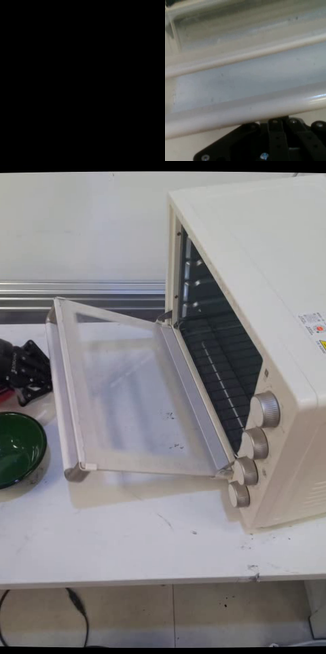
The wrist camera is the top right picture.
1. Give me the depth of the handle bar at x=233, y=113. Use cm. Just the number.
15.7
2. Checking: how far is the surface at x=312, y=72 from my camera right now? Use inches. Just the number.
11.6
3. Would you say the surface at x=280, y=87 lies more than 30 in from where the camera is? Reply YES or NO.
NO
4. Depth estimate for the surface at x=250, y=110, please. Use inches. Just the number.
6.1
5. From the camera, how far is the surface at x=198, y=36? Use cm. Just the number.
39.0
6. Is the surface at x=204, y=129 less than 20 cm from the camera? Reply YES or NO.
YES
